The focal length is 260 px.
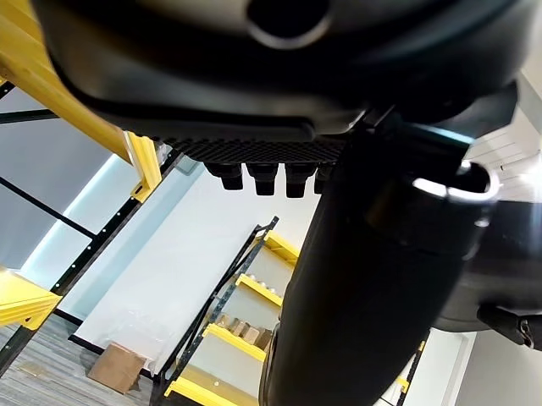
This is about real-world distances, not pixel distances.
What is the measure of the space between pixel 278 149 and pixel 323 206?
0.076ft

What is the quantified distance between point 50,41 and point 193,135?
30mm

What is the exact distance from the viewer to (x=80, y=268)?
680 mm

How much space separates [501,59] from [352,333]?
0.224ft

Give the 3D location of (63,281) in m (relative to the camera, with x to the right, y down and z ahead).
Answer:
(-0.569, 0.164, 0.665)

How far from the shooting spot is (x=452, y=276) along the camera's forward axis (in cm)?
6.2

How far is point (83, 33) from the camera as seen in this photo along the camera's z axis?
43 mm

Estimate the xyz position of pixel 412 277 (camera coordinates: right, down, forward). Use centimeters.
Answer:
(3.1, 1.4, 6.2)

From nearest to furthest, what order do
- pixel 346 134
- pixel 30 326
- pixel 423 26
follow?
pixel 423 26 < pixel 346 134 < pixel 30 326

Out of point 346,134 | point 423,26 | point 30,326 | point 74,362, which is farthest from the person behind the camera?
point 74,362

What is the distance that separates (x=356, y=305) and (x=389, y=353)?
0.019 m

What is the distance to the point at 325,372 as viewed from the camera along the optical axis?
75mm

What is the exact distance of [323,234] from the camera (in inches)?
2.63

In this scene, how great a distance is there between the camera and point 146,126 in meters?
0.061

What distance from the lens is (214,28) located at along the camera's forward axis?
4.3 centimetres

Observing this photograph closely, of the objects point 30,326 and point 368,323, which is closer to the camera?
point 368,323

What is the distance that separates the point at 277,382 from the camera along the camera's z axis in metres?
0.083

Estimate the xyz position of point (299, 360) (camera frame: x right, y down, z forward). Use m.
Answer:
(0.005, 0.042, 0.076)

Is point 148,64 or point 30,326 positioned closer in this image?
point 148,64

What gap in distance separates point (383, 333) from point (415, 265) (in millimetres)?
22

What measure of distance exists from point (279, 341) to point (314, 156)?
6.0 centimetres

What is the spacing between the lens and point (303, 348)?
0.074m
